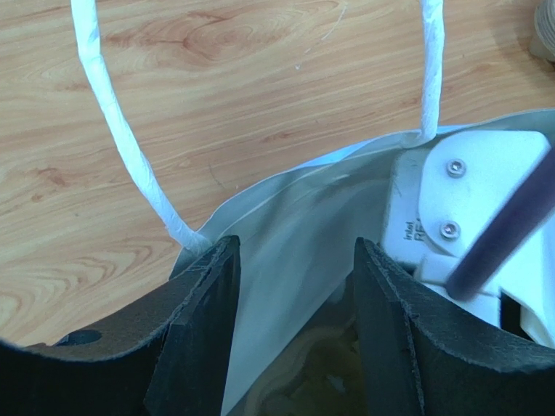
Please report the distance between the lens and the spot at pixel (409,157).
About 14.5 centimeters.
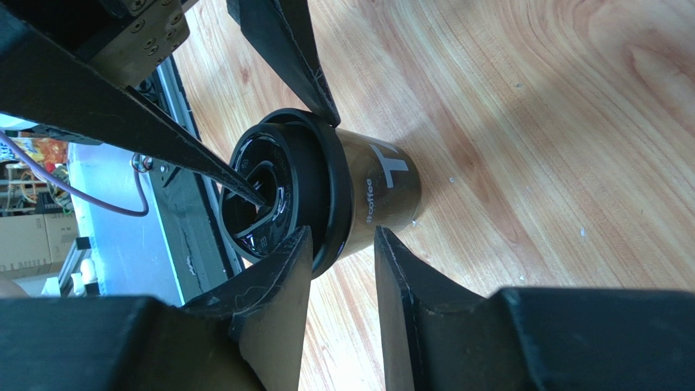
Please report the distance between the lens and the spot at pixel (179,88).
About 47.4 centimeters.
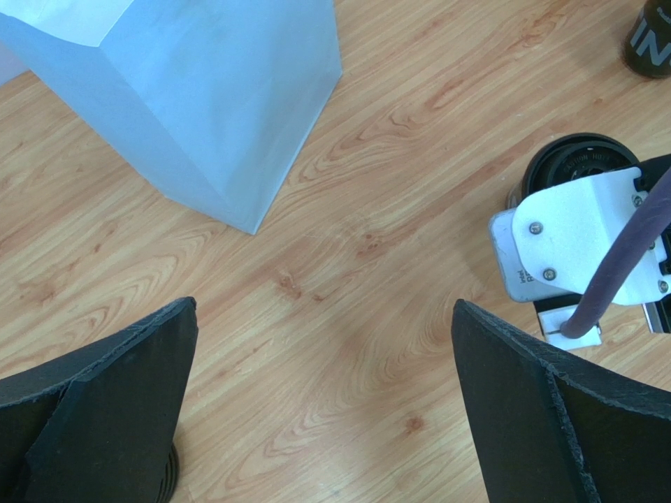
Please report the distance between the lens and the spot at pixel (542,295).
About 19.9 centimeters.
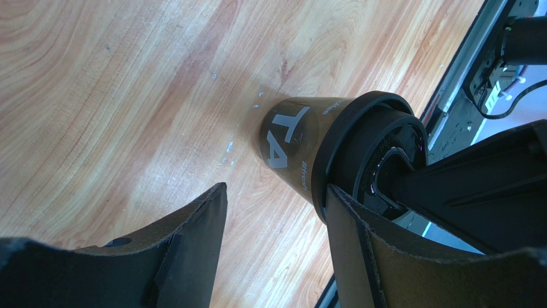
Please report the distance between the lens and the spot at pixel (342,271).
About 10.9 centimeters.
